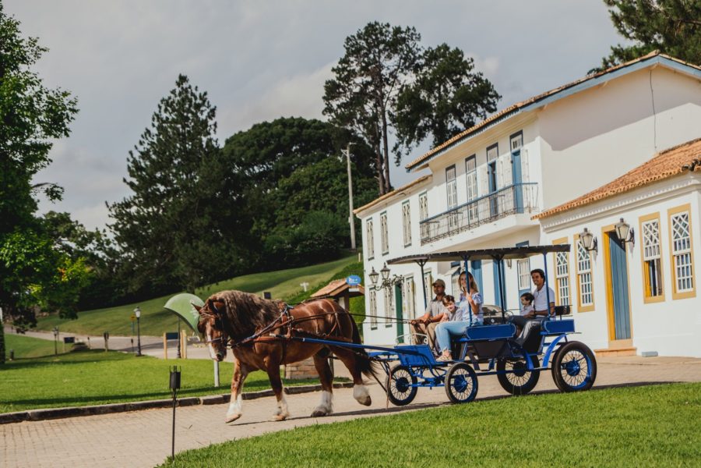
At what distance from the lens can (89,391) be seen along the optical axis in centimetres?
2384

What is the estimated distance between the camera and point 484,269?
34406 millimetres

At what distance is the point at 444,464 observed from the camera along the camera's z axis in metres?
8.73

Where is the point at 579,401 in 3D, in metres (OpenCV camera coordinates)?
(2.93, 2.14, 12.80)

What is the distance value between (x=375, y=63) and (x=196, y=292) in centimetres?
2145

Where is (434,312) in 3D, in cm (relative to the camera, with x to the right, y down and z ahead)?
(133, 124, 1589)

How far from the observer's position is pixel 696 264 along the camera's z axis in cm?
2195

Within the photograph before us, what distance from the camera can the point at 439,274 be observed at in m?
38.6

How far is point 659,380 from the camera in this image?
53.5 ft

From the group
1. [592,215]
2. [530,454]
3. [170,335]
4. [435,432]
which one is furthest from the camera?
[170,335]

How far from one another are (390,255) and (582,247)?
711 inches

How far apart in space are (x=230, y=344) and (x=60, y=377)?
18.6 meters

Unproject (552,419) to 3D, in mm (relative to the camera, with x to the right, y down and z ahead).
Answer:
(2287, 2093, 11312)

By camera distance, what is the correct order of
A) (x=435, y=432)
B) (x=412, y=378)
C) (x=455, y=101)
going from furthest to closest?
1. (x=455, y=101)
2. (x=412, y=378)
3. (x=435, y=432)

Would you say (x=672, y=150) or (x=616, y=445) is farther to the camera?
(x=672, y=150)

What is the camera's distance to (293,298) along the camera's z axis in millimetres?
64688

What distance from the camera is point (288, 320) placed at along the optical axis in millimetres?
14578

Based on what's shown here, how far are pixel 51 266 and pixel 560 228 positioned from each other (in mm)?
22579

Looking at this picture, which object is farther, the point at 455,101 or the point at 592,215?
the point at 455,101

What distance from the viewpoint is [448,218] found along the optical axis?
119ft

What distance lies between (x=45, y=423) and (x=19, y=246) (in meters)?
23.8

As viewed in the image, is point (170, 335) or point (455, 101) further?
point (455, 101)

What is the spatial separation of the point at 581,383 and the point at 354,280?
52.3 feet
